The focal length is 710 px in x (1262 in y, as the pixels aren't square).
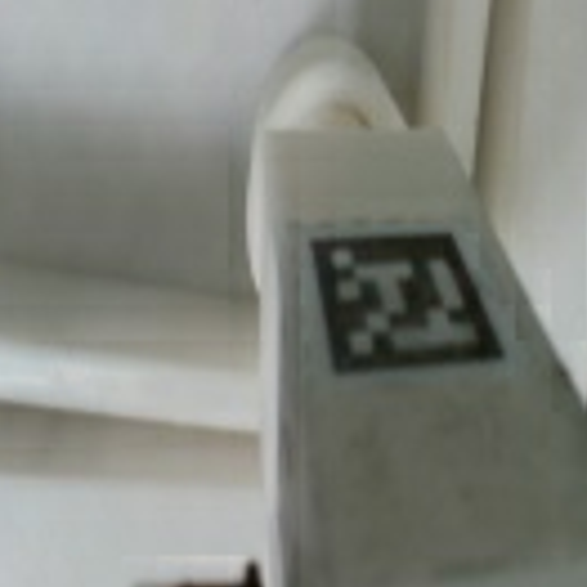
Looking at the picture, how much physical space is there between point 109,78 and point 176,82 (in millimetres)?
13

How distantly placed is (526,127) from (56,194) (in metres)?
0.097

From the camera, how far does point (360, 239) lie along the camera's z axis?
8.7 centimetres

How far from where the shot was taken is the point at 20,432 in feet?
0.449

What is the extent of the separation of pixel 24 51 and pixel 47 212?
19 mm

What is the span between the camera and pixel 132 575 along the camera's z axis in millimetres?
139

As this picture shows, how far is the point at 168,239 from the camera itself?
0.158m

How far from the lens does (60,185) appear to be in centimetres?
15.6

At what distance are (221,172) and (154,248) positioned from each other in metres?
0.017

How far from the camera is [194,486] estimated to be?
137 millimetres

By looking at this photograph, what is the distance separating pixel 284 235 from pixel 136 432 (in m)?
0.059

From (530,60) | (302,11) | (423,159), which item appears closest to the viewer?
(423,159)

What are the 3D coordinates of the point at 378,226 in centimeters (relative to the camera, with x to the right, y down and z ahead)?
(1.1, -0.5, 9.0)

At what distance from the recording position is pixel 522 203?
131 mm

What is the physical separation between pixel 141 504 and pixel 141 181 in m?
0.040

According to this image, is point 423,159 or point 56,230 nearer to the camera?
point 423,159

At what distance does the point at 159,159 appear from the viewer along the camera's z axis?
0.509 ft

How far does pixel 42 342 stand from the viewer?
13.7 cm

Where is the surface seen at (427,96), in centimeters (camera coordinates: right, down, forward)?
(2.9, -2.4, 15.0)

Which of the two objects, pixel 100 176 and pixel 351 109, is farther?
pixel 100 176

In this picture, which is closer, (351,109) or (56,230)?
(351,109)

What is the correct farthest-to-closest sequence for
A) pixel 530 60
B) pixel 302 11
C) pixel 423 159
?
pixel 302 11
pixel 530 60
pixel 423 159

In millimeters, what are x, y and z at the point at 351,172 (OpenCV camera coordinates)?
(8, -10, 102)
